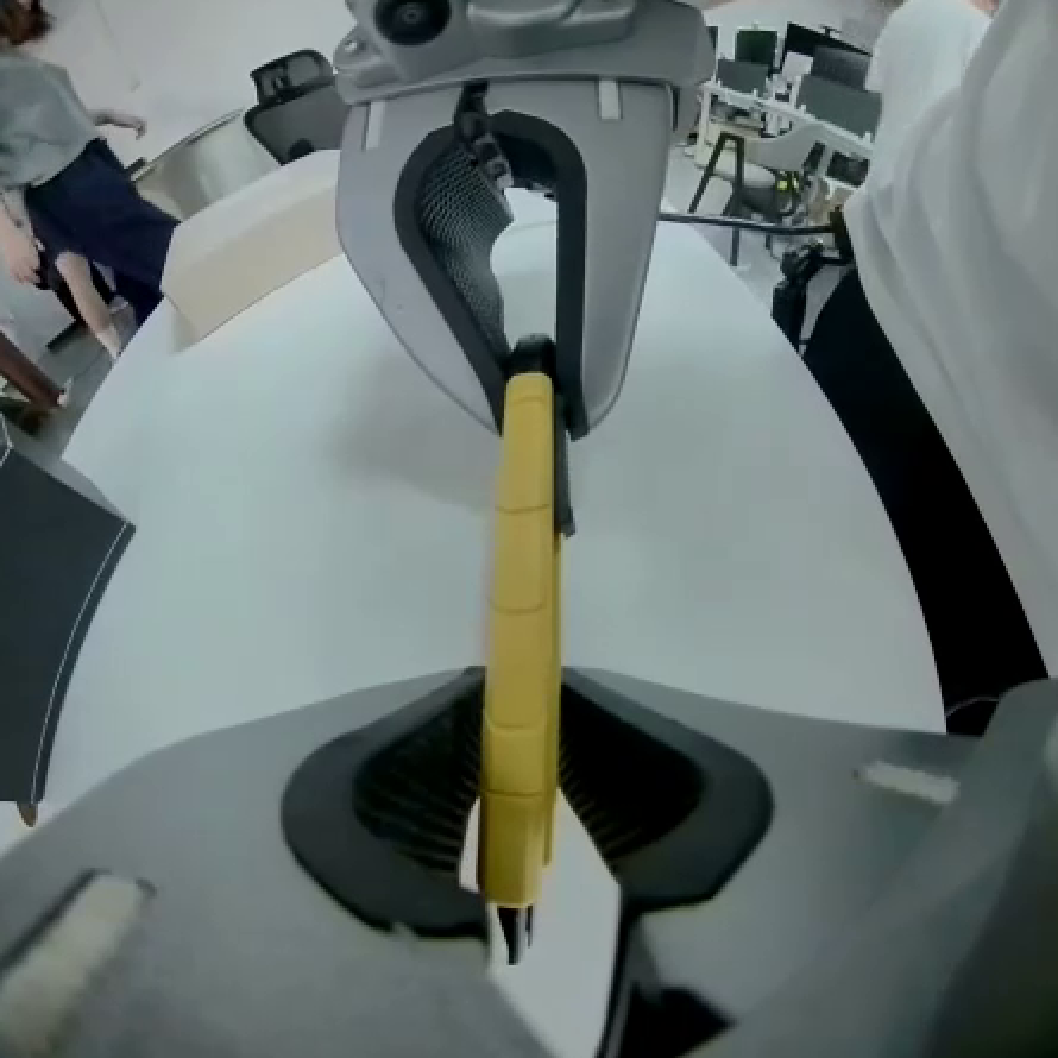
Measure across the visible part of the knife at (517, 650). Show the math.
True size ≈ 1.4 cm
Edge pixels: (488, 650), (559, 650)
Size in pixels = 559 - 488 = 71 px
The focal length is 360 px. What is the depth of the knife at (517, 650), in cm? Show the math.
Distance from the camera = focal length · true size / size in pixels = 360 · 1.4 / 71 = 7.1 cm
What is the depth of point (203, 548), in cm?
14.2
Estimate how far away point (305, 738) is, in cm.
9.8
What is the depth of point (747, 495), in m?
0.13
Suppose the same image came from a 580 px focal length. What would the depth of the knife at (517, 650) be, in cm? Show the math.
Distance from the camera = focal length · true size / size in pixels = 580 · 1.4 / 71 = 11.4 cm
